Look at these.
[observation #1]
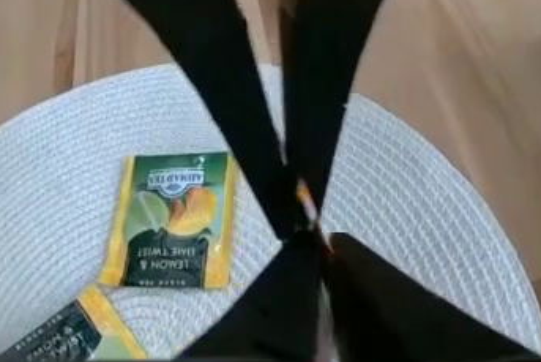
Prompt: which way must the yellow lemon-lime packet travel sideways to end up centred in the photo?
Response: Right

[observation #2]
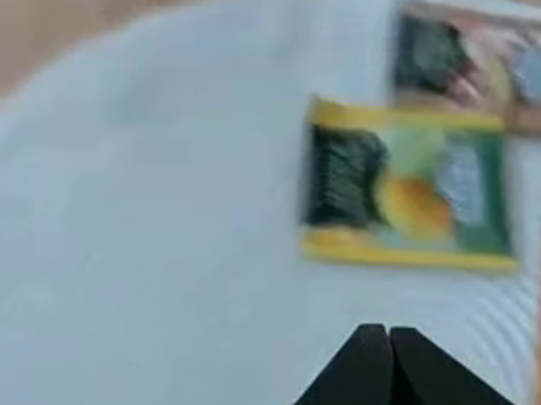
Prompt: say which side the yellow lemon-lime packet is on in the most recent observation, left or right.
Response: Right

